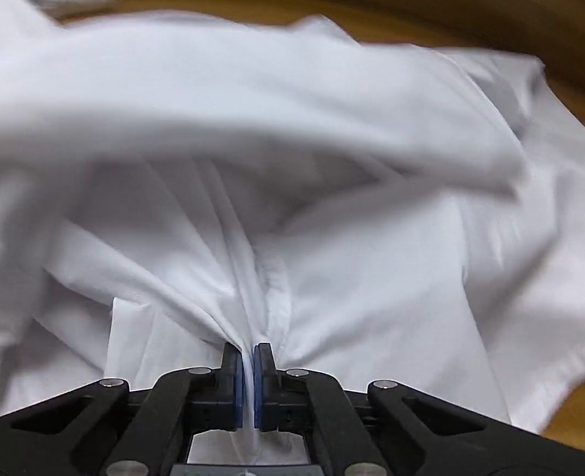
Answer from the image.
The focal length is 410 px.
What's the camera depth reading for point (203,9)? Reply in plain English. -> Depth: 334 mm.
What's the depth of point (424,43) in this frame? Reply in plain English. -> The depth is 355 mm.
Order point (77,403) and point (73,6) by distance to the camera: which is closest? Reply in plain English. -> Point (77,403) is nearer.
What distance separates point (141,444) from the camera? Reply in plain English. -> About 60 mm.
distance camera point (366,6)
Reply in plain English. -> Depth: 369 mm.
